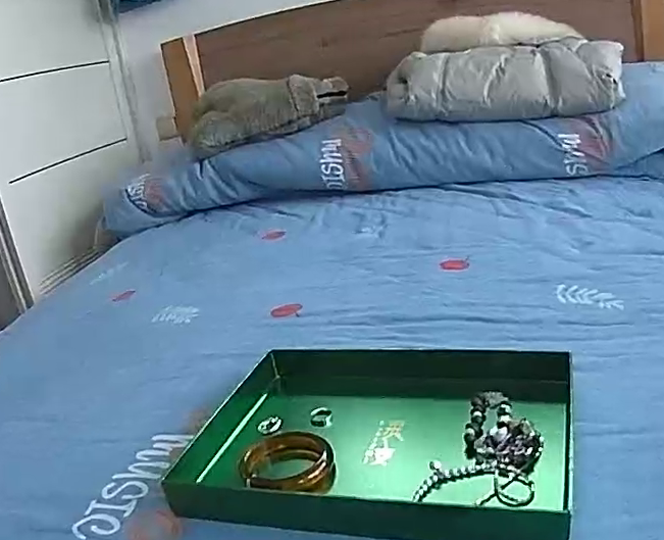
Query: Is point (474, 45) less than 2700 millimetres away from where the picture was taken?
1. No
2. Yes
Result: 2
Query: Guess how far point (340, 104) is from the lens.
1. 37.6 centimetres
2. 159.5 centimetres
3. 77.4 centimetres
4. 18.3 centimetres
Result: 2
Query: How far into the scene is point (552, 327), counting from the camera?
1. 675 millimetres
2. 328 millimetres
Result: 1
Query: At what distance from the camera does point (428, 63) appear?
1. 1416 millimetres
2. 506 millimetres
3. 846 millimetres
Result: 1
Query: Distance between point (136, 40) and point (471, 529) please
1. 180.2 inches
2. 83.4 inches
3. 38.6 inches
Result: 2
